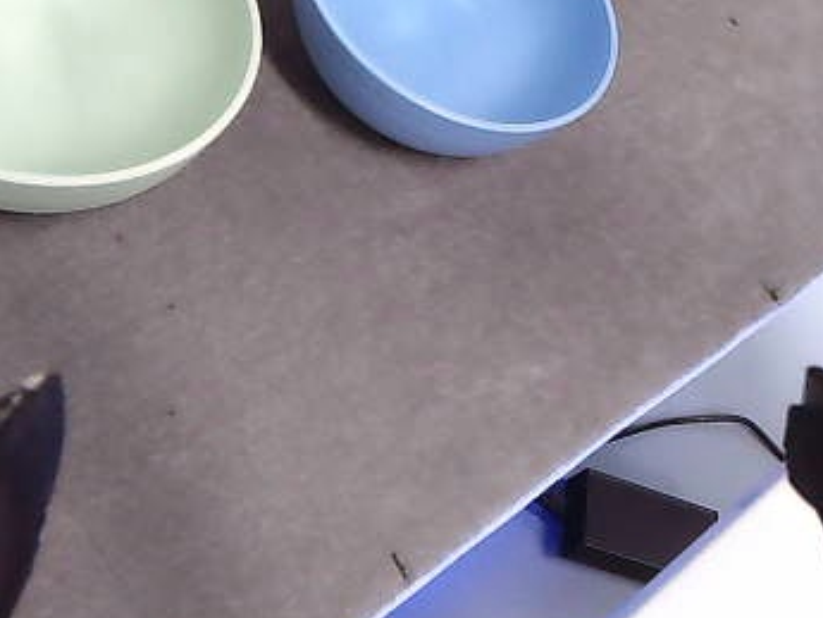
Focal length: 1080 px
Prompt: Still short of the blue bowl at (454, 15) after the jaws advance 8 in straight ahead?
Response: yes

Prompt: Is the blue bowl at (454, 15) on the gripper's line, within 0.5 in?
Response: no

